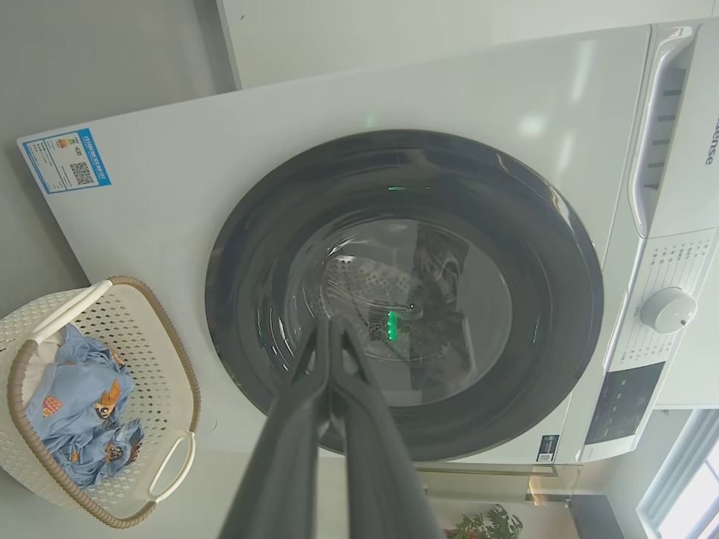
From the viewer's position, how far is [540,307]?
0.440m

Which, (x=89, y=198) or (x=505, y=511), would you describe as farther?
(x=505, y=511)

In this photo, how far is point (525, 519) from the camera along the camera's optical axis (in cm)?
364.3

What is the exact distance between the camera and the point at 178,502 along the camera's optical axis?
2.222 ft

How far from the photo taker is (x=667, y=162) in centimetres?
37.7

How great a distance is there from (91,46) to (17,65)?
0.544 ft

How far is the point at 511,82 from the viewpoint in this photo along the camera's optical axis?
0.352 metres

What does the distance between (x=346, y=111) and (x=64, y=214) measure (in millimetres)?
387

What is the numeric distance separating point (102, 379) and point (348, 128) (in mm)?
418

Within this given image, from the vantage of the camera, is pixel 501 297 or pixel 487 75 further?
pixel 501 297

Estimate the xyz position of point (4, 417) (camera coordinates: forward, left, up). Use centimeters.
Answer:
(29.6, 33.1, -13.8)

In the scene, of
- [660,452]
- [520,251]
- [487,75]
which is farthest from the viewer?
[660,452]

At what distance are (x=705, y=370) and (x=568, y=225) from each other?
41.21 inches

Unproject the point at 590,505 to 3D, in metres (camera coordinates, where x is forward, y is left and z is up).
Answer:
(3.478, -2.168, -2.222)

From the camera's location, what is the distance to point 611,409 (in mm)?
525

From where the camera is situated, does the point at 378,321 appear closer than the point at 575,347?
No

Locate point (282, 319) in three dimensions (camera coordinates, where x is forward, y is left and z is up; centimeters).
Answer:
(49.3, 10.5, -6.9)

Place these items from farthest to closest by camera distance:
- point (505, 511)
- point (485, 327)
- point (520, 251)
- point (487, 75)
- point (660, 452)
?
1. point (505, 511)
2. point (660, 452)
3. point (485, 327)
4. point (520, 251)
5. point (487, 75)

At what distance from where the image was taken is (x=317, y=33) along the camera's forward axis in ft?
2.702

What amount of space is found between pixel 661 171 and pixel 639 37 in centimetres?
12.8

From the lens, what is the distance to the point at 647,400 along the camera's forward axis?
0.523m

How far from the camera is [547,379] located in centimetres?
46.4

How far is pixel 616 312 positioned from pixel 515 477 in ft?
13.151
